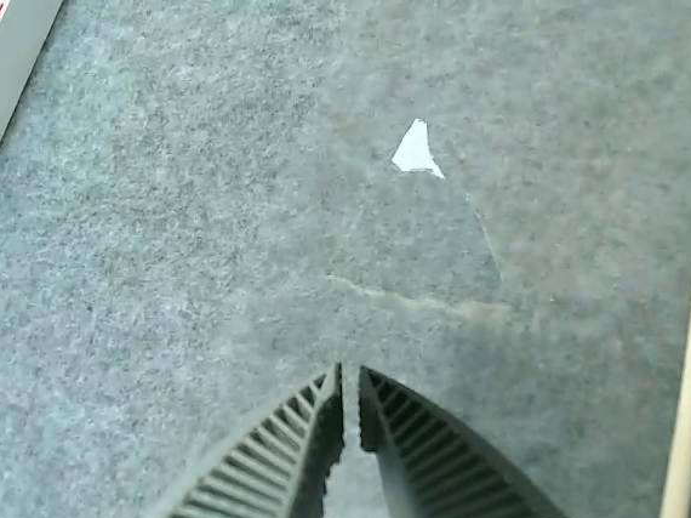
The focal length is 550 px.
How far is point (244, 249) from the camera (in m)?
0.199
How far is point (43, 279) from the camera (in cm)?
21.9
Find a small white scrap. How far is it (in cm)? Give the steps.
Location: (415, 149)
Edge pixels: (392, 161), (429, 149)
Size in the image = √((429 − 392)² + (161 − 149)²) = 39 px
Real size ≈ 1.3 cm
Distance = focal length × real size ÷ size in the image = 550 × 1.3 ÷ 39 = 18.3 cm
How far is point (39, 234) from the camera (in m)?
0.226
